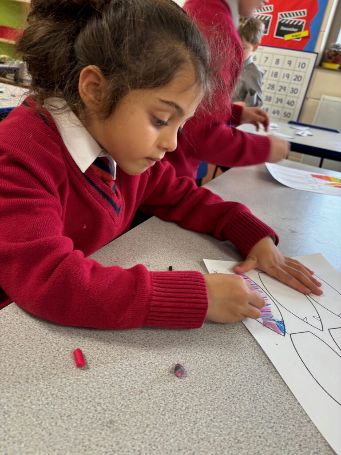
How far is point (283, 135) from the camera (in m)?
1.855
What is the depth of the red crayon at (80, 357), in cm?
41.3
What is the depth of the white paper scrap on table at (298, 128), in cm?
212.9
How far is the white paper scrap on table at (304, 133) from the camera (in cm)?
195.6
